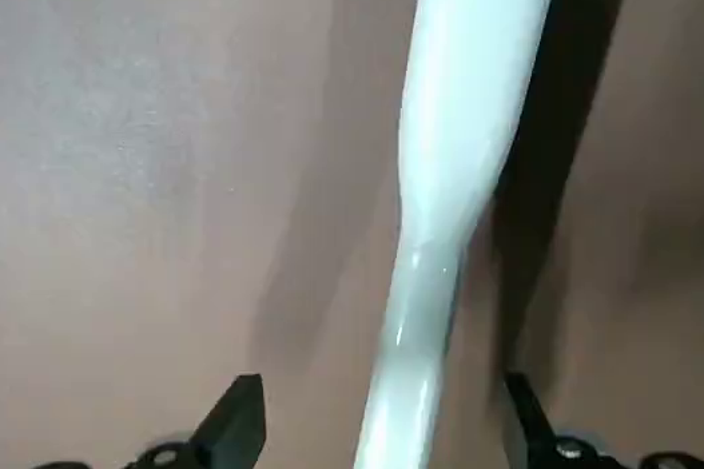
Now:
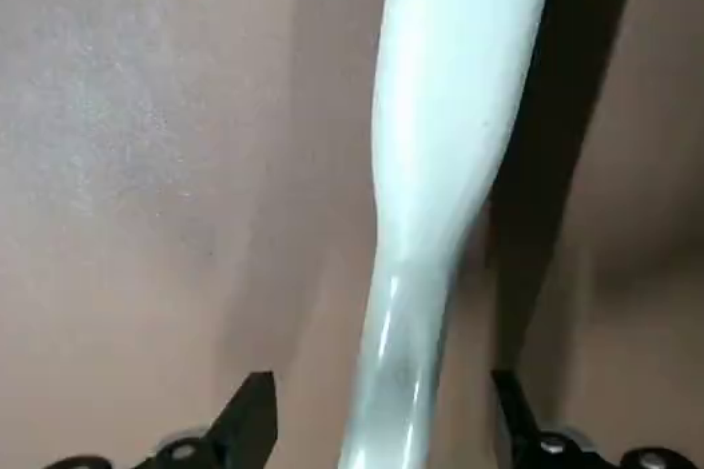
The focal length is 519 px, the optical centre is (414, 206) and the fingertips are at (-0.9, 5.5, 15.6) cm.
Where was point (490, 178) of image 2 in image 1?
[499, 168]
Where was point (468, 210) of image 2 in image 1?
[480, 195]
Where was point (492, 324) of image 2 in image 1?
[494, 318]
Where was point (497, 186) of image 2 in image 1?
[504, 176]
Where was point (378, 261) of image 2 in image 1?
[402, 245]
